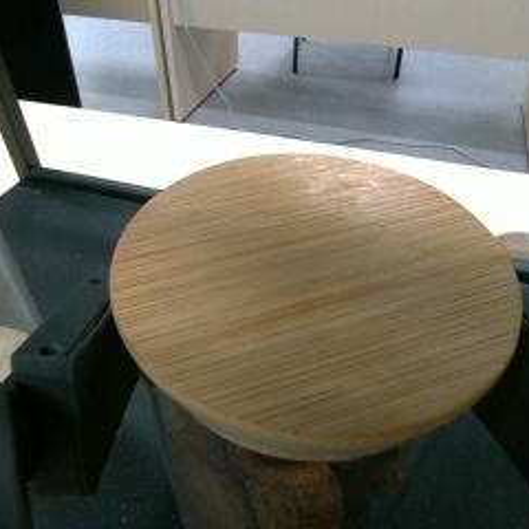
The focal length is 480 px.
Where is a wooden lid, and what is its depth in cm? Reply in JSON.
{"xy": [314, 289], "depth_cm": 6.5}
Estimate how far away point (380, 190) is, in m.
0.081
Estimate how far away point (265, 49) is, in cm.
216.7
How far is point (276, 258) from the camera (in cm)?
6.9
